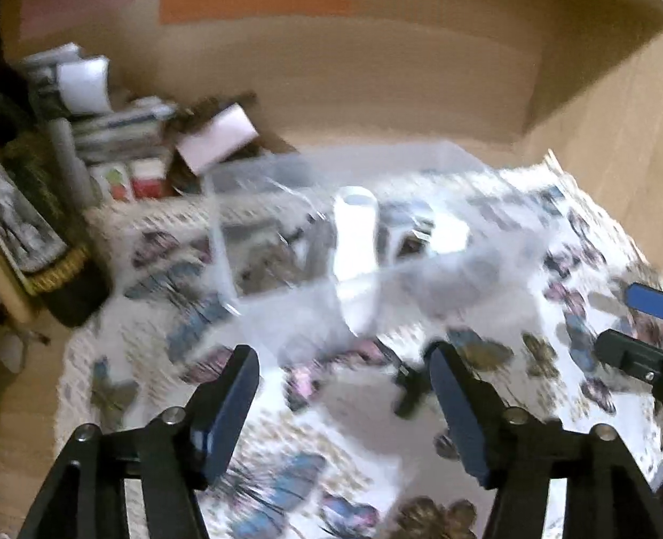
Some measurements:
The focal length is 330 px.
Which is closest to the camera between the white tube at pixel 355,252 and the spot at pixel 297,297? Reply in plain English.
Going with the spot at pixel 297,297.
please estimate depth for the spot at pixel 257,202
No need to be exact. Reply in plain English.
That's 298 millimeters.
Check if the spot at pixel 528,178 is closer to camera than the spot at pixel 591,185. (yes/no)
no
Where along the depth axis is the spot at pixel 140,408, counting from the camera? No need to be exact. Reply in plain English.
Roughly 172 millimeters.
